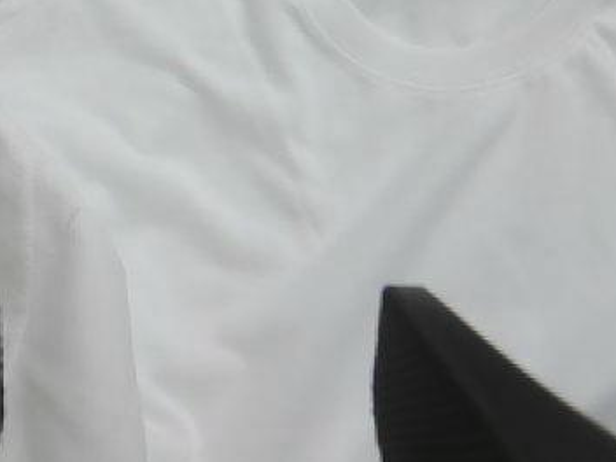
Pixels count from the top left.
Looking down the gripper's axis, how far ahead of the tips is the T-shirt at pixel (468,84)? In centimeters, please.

26.5 centimeters

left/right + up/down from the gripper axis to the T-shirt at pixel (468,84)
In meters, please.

right 0.126 meters and down 0.051 meters

